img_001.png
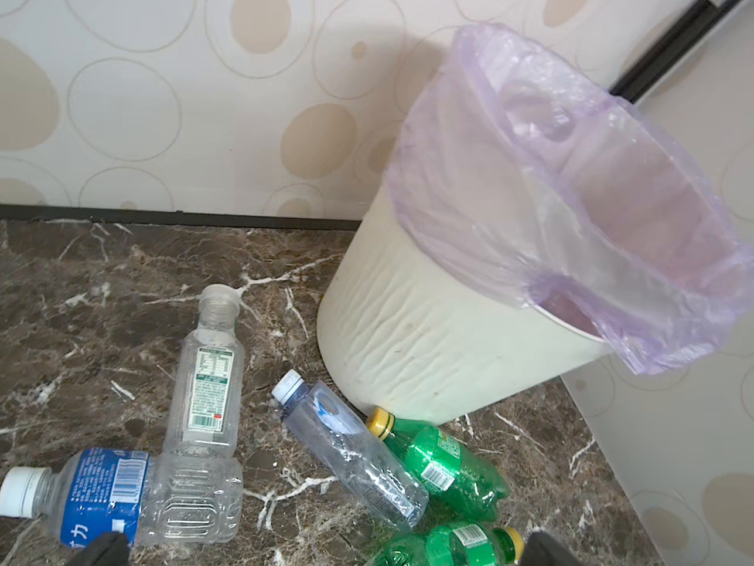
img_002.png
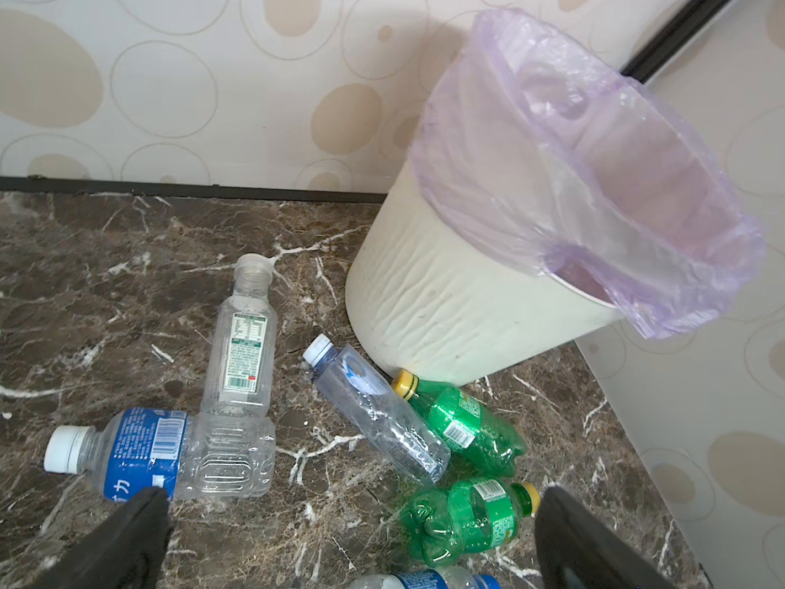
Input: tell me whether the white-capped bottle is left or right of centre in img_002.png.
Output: left
